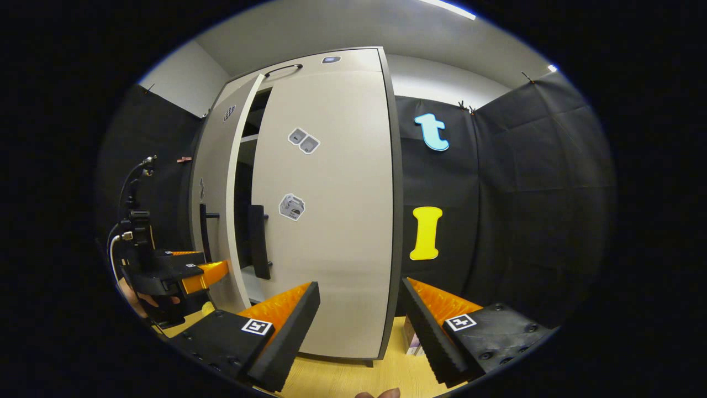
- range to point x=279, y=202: 27.1 cm
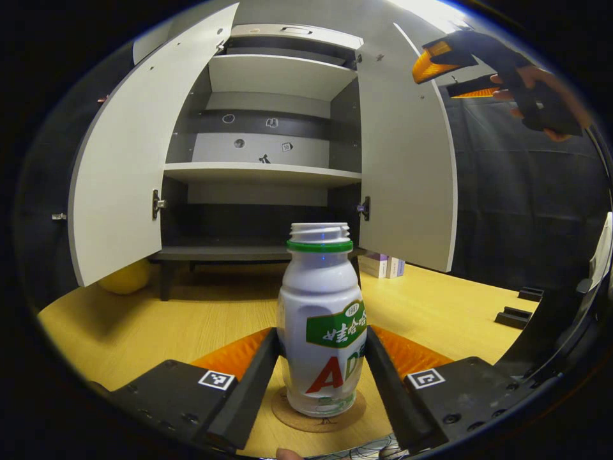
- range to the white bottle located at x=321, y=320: 10.2 cm
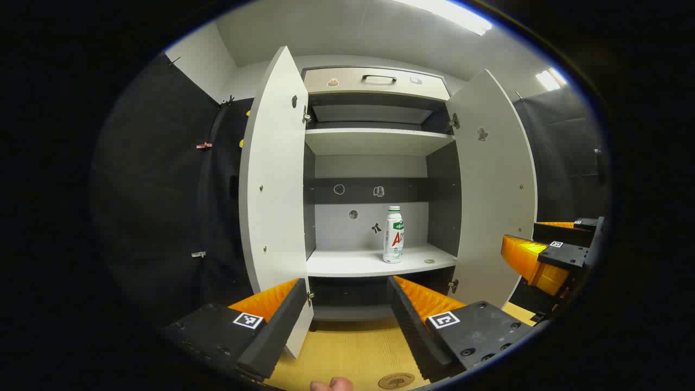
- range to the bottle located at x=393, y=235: 52.6 cm
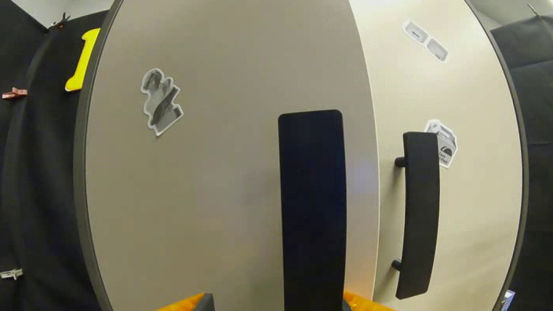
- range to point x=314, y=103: 13.8 cm
